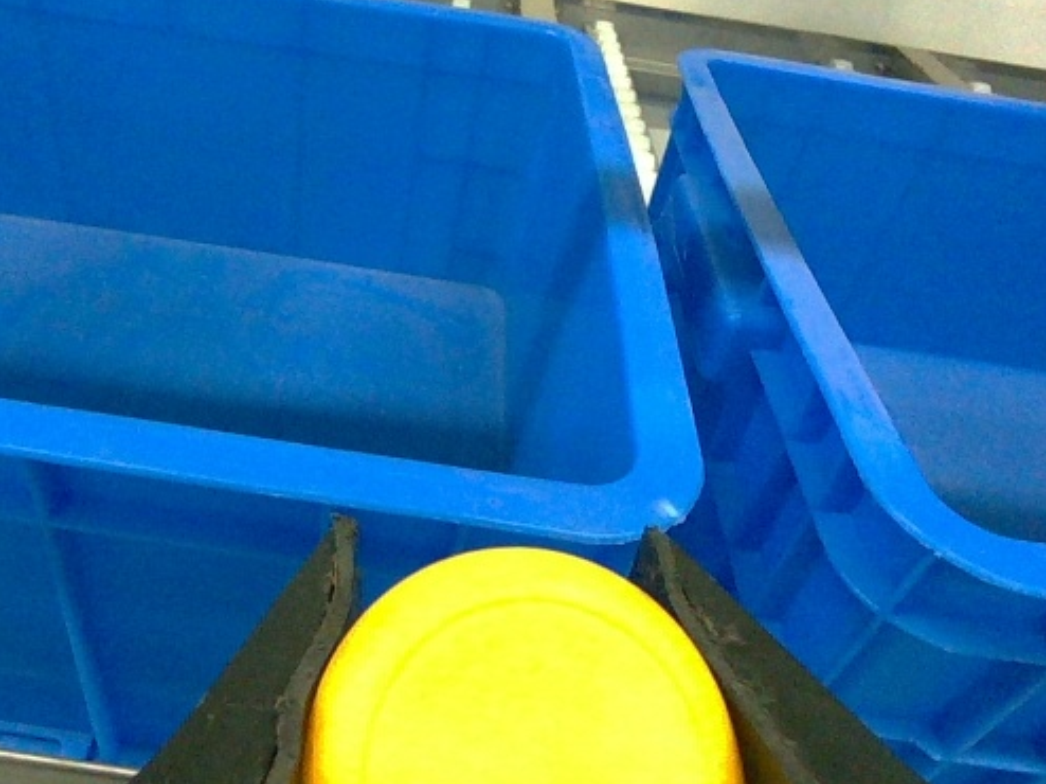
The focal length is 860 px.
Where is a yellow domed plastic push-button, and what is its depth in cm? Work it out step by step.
Position in the image: (515, 706)
Endpoints: (316, 702), (723, 702)
Size in the image = 723 − 316 = 407 px
True size ≈ 3.5 cm
Depth = focal length × true size ÷ size in the image = 860 × 3.5 ÷ 407 = 7.4 cm
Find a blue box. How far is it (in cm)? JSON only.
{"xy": [873, 236], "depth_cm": 47.3}
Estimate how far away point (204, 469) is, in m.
0.167
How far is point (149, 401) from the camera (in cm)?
42.1
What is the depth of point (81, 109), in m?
0.459
